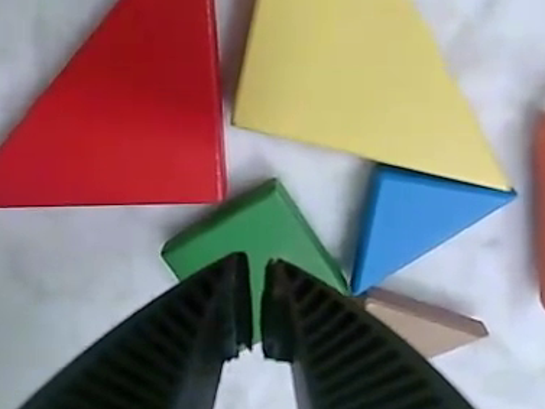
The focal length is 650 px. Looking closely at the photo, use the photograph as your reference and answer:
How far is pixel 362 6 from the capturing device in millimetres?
142

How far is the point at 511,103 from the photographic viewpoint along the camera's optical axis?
0.517 feet

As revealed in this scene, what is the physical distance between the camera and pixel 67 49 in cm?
15.5

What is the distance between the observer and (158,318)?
0.11 metres

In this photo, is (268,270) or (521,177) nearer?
(268,270)

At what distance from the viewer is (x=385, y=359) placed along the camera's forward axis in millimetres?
101

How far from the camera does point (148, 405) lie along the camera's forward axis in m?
0.09

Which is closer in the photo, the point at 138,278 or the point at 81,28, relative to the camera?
the point at 81,28

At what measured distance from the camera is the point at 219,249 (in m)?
0.16

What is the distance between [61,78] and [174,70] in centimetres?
2.6

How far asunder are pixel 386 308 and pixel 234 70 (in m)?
0.07

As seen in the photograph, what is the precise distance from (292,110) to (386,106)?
0.02m

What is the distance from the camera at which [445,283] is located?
0.18m

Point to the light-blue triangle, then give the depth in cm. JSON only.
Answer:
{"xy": [414, 217], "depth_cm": 15.9}

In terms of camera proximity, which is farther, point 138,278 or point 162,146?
point 138,278

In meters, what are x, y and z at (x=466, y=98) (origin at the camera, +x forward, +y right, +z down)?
(0.158, 0.047, -0.026)

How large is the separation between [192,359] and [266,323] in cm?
2.7

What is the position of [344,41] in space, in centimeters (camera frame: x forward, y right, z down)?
(14.4, 1.6, -3.7)
